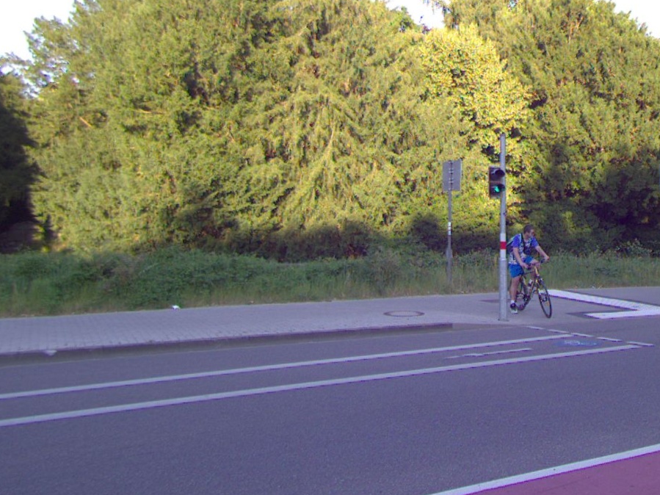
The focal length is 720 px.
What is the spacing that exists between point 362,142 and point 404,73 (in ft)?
12.7

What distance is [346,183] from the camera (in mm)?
36018

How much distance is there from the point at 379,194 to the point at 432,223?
2.94 metres

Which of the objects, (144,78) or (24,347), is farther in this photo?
(144,78)

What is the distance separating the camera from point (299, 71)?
1443 inches

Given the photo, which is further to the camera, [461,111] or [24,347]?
[461,111]

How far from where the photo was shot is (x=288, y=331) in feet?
38.8

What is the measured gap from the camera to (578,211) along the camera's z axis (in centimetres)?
3686

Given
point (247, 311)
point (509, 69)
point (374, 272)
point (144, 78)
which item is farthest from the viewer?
point (509, 69)

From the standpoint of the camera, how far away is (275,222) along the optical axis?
38.0 m

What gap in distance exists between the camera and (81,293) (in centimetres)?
1573

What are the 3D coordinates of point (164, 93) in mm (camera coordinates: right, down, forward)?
(-7176, -6616, 33908)

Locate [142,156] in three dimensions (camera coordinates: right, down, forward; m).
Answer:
(-7.65, -3.68, 32.25)

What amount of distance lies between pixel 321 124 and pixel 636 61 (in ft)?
57.2

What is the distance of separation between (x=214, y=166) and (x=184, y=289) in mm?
17818

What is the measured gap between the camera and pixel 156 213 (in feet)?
107

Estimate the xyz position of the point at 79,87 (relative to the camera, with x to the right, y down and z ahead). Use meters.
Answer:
(-15.05, -9.52, 47.82)

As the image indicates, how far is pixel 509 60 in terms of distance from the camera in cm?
4135

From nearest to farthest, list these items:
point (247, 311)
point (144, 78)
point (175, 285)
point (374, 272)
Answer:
point (247, 311), point (175, 285), point (374, 272), point (144, 78)

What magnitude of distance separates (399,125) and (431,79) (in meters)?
5.13

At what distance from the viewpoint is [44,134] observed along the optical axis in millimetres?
43934

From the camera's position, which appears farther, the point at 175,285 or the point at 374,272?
the point at 374,272

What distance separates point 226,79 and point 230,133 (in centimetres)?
248
